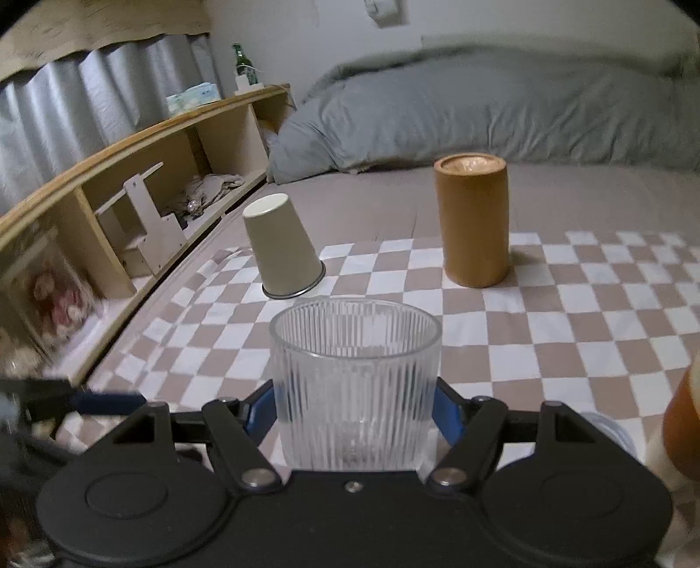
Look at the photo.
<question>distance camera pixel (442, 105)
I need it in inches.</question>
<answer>30.8 in</answer>
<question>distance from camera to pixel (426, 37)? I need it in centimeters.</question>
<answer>89.9 cm</answer>
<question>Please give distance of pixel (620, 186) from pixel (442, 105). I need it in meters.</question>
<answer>0.536 m</answer>
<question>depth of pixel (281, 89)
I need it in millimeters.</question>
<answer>1080 mm</answer>
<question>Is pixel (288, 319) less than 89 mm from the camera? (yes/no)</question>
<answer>no</answer>
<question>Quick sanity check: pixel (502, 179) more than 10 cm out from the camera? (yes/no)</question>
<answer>yes</answer>
